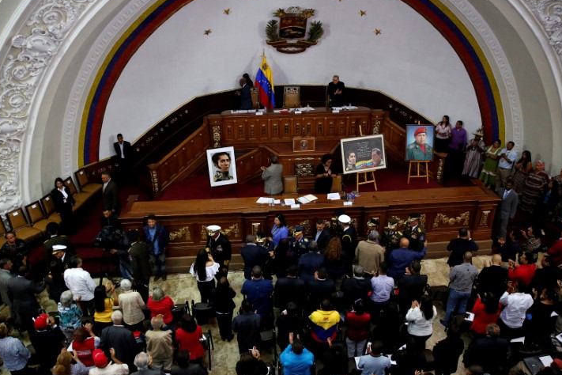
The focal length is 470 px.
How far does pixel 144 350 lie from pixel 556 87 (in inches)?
367

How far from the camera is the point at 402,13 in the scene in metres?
11.8

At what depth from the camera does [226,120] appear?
12095 millimetres

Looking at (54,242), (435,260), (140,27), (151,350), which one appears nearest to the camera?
(151,350)

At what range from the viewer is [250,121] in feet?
40.1

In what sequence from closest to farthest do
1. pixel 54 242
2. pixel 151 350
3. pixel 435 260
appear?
pixel 151 350 → pixel 54 242 → pixel 435 260

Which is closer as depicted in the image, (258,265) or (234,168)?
(258,265)

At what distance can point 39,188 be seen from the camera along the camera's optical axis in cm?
970

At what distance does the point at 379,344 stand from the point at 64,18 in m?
7.38

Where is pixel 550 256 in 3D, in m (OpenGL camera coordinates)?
(4.16, -1.07, -7.22)

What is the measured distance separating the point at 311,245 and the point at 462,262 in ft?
8.14

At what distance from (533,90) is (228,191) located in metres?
7.34

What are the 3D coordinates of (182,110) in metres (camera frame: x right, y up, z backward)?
(-2.66, 2.08, -12.77)

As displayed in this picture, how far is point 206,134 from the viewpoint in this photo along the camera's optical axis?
12.1m

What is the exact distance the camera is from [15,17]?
765 cm

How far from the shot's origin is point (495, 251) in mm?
9519

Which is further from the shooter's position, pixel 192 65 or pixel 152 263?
pixel 192 65

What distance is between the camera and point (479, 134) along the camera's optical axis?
39.1 feet

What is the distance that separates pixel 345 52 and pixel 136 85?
18.5ft

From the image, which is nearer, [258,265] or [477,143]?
[258,265]

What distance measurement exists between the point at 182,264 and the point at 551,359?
20.3 ft

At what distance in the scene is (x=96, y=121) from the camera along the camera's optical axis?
449 inches

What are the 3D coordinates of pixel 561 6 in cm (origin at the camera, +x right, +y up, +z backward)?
(537, 346, -888)
